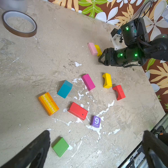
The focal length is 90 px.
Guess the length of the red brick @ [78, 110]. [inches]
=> 2.4 inches
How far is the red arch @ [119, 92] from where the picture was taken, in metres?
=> 0.424 metres
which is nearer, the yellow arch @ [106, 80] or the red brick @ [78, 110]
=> the red brick
